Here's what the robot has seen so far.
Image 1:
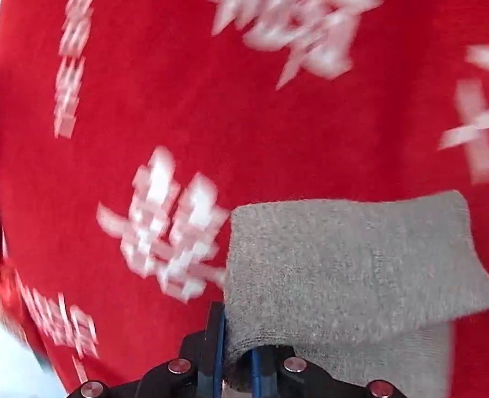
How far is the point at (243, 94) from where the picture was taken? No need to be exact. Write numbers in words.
Twenty-nine centimetres
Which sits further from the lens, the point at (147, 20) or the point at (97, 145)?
The point at (97, 145)
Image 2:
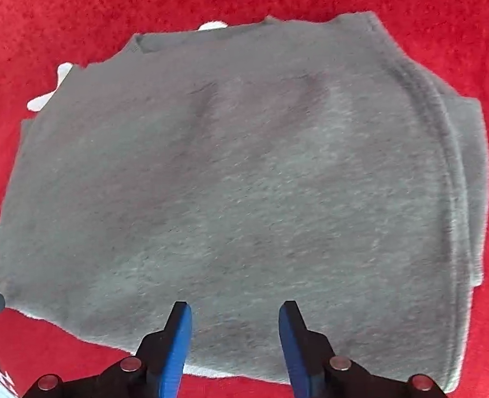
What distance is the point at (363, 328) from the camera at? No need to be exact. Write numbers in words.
Fifteen centimetres
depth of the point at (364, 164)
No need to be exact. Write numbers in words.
Eighteen centimetres
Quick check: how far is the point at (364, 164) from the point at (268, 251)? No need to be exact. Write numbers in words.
Nine centimetres
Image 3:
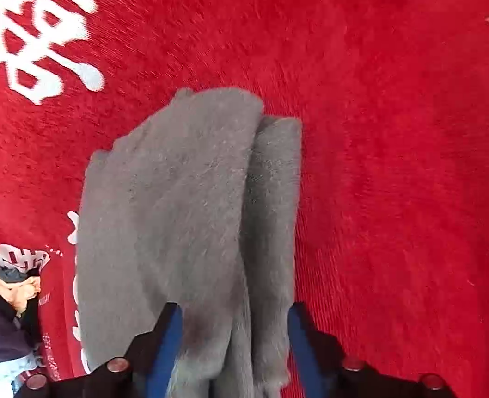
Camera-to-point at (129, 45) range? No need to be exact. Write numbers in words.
Twenty centimetres
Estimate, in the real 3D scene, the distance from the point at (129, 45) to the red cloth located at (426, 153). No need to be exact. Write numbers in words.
Twenty-three centimetres
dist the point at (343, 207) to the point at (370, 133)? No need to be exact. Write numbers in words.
Four centimetres
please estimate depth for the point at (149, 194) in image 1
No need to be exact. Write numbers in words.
Thirty-six centimetres
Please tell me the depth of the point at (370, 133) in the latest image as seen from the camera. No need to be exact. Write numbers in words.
Fifteen centimetres
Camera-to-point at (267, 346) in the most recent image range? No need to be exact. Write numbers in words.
Fourteen centimetres
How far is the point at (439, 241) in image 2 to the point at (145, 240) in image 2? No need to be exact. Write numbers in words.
Twenty-one centimetres
